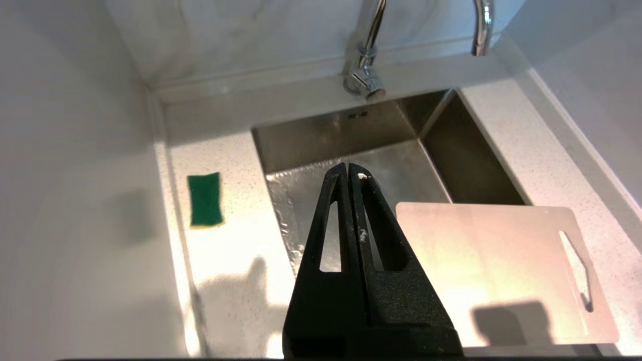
Prompt: distance camera pixel (617,262)
Use centimetres.
Response: 62.7

Prompt: Which one's further back, pixel (58,47) or pixel (146,44)?
Response: pixel (146,44)

Prompt: What distance is pixel (238,336) from the camera at? Use centimetres.
Response: 48.8

Prompt: Work out how far pixel (608,297) is from the camera's viewpoint. Use centimetres.
Response: 59.9

Prompt: does pixel (423,179) sit closer to the lens than pixel (229,92) does
Return a boolean.
Response: False

Prompt: What is the true 3D distance from pixel (608,297) to pixel (238,336)? Use centimetres.
Response: 66.8

